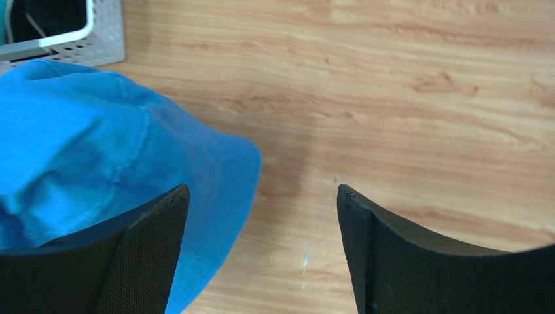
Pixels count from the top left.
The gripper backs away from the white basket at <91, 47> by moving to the right.
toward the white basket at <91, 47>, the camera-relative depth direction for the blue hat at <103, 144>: farther
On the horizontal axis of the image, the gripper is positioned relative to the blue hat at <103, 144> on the right.
